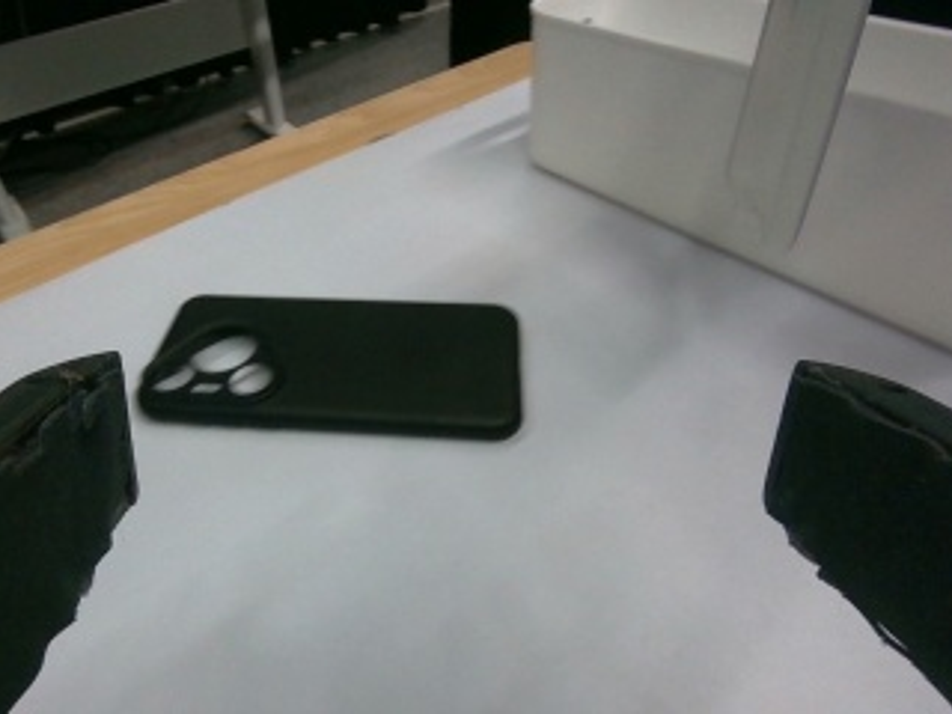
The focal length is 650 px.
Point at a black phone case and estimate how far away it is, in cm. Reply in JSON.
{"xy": [340, 367], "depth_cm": 28.0}
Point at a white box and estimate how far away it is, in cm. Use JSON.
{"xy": [891, 224], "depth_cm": 26.7}
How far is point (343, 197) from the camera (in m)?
0.399
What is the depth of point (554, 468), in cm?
24.9
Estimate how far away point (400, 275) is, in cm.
34.0
